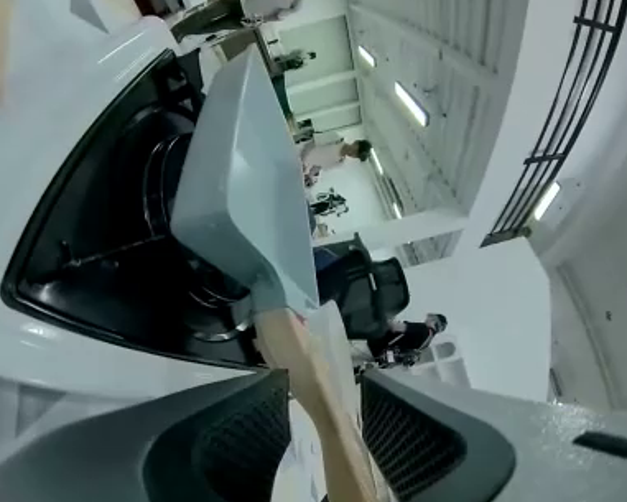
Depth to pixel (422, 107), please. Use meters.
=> roughly 2.80 meters
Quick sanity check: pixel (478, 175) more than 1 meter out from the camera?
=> yes
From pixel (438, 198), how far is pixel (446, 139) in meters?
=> roughly 0.90 meters
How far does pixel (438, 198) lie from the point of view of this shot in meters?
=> roughly 3.45 meters
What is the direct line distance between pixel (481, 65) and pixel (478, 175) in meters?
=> roughly 1.11 meters
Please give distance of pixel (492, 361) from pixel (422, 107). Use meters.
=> roughly 3.35 meters
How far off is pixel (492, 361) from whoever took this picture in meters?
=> roughly 2.44 meters
